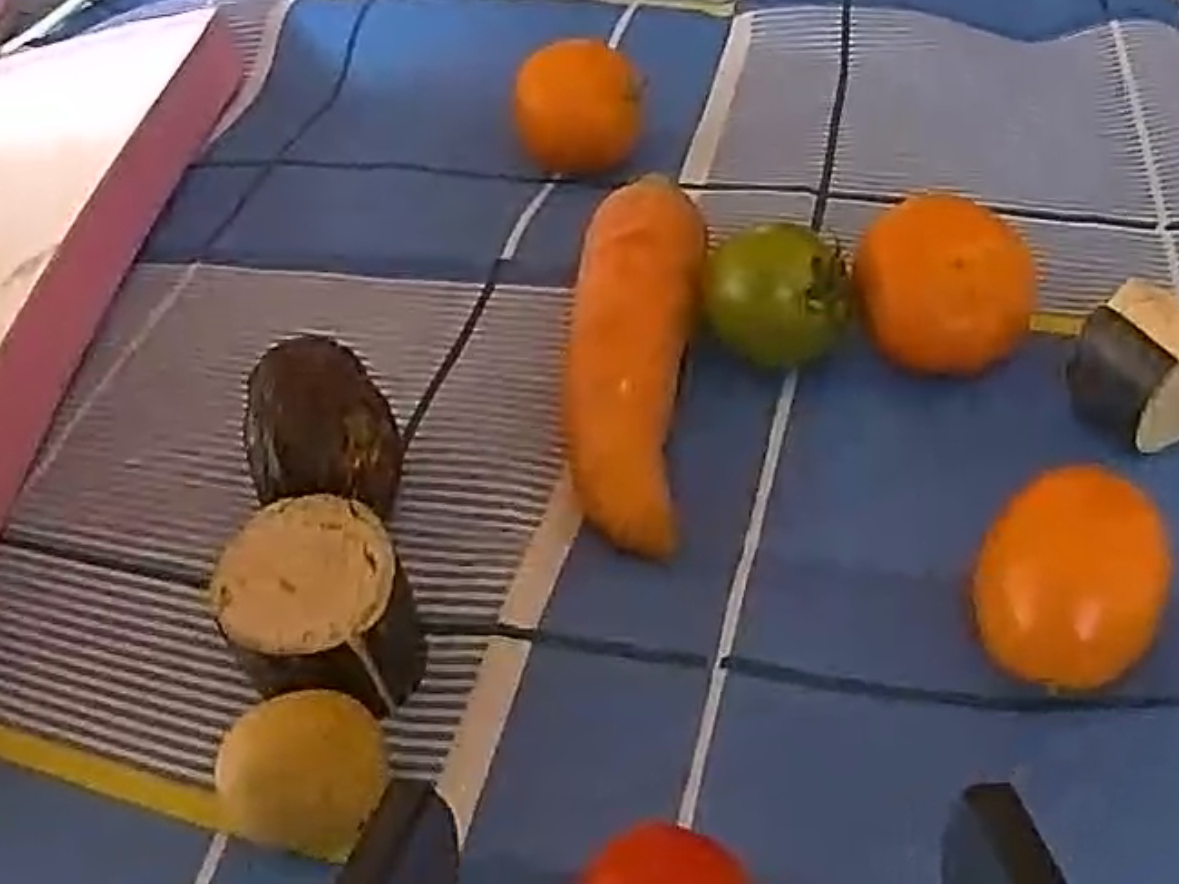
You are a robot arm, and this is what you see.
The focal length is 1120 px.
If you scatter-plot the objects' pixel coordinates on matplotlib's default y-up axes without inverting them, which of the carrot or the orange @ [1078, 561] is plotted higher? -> the orange
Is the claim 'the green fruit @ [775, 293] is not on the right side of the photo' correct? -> no
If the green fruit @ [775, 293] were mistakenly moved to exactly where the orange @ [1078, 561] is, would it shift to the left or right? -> right
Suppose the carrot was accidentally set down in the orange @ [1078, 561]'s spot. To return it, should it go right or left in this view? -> left
